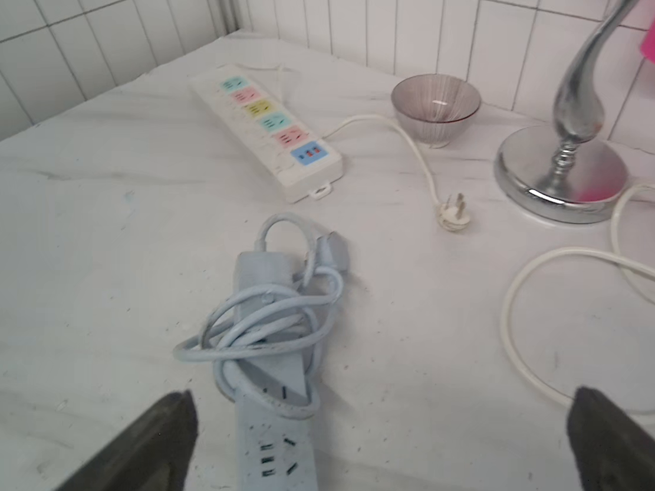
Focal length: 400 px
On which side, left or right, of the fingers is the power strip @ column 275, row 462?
left
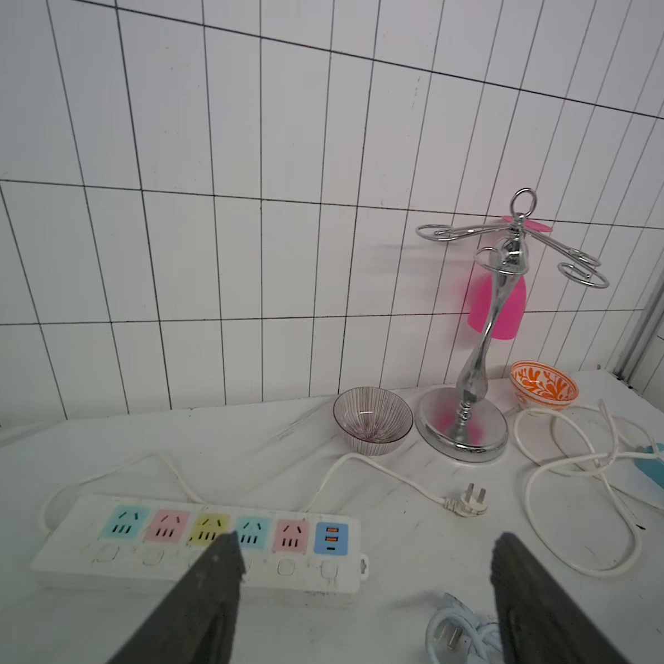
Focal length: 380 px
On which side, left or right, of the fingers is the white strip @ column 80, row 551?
left
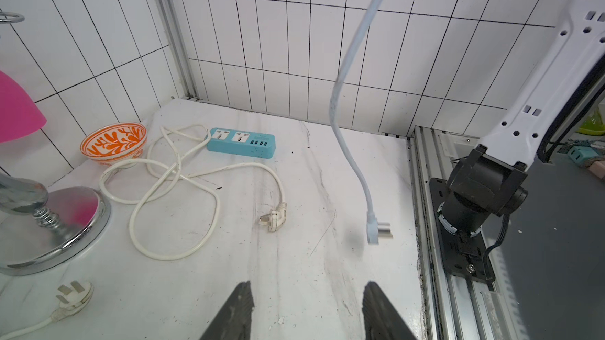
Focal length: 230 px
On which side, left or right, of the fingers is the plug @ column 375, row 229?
right
